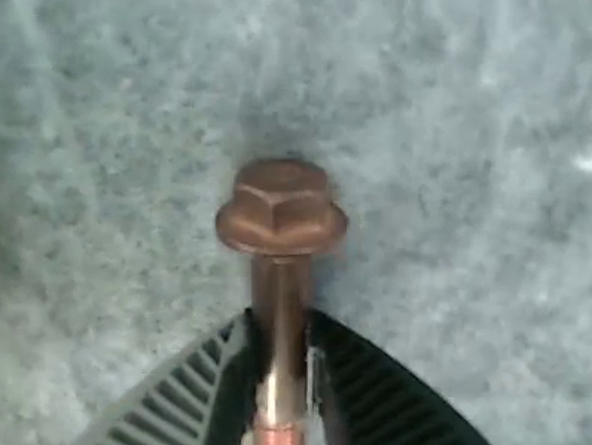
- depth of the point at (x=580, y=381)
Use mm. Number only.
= 119
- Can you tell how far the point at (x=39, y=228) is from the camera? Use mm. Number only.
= 122
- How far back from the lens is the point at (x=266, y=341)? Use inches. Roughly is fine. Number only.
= 5
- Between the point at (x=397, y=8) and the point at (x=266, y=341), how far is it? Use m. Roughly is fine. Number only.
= 0.06
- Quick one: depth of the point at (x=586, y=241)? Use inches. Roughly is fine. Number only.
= 4
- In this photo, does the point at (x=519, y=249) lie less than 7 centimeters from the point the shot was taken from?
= no
